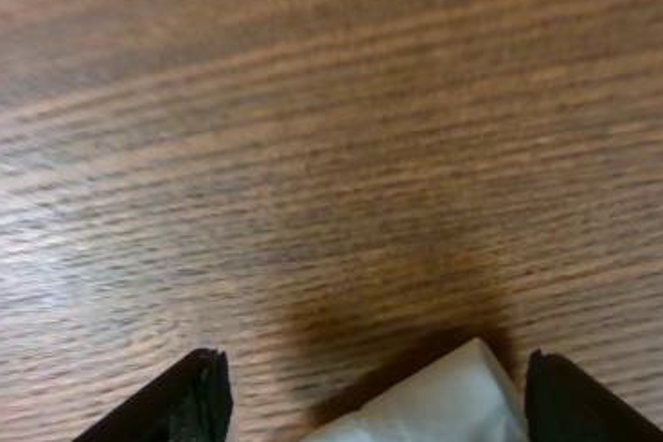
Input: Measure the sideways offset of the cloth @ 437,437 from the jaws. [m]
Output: right: 0.010 metres
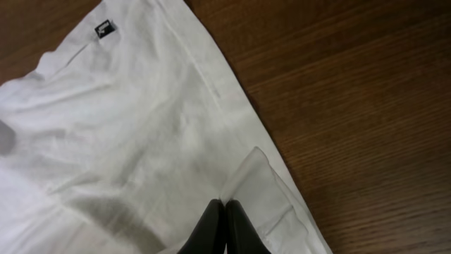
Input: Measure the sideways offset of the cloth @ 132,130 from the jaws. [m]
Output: left: 0.083 metres
